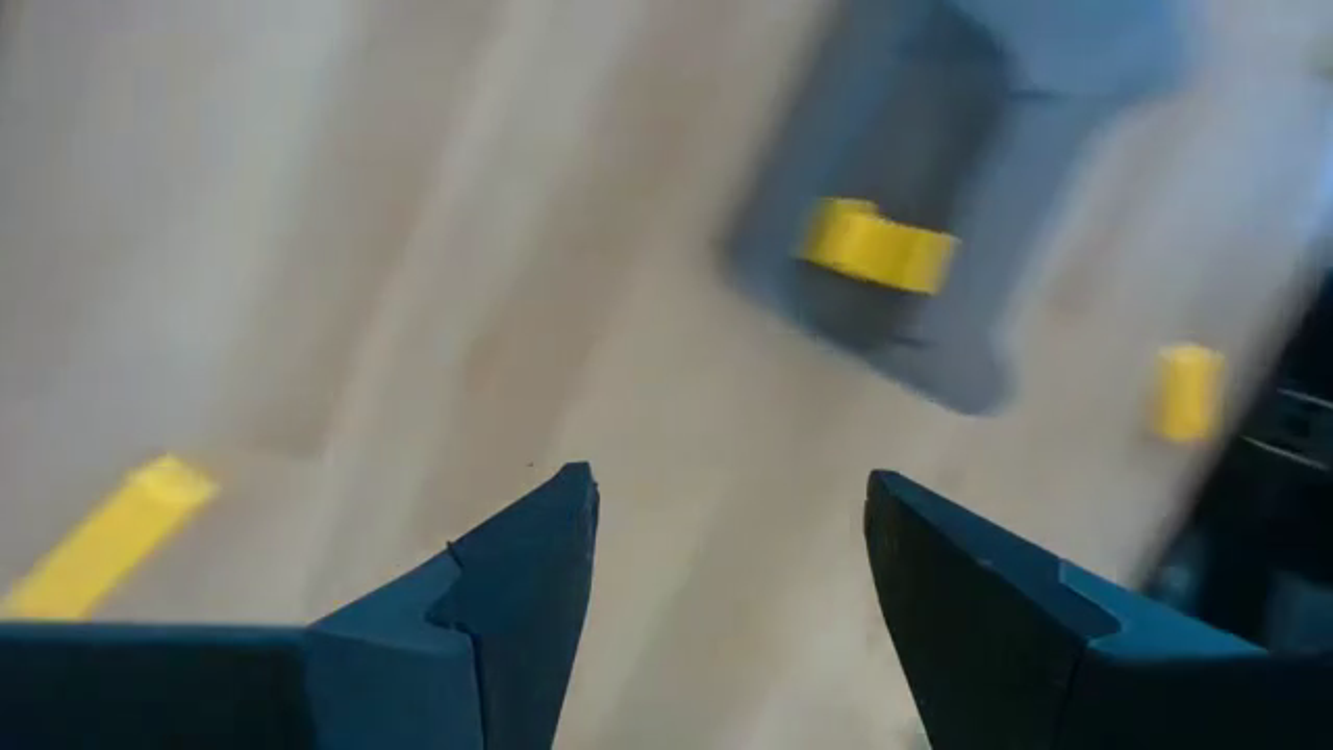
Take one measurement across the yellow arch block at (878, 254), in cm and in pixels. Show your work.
Real size ≈ 3.1 cm
Endpoints: (870, 281), (890, 221)
Size in pixels = sqrt((890 - 870)^2 + (281 - 221)^2) = 63 px
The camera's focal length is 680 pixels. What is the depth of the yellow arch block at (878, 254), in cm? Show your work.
Depth = focal length * real size / size in pixels = 680 * 3.1 / 63 = 33.5 cm
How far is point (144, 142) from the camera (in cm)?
24.5
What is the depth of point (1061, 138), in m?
0.36
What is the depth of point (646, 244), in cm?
31.8
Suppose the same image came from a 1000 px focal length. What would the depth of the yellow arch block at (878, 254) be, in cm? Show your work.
Depth = focal length * real size / size in pixels = 1000 * 3.1 / 63 = 49.2 cm
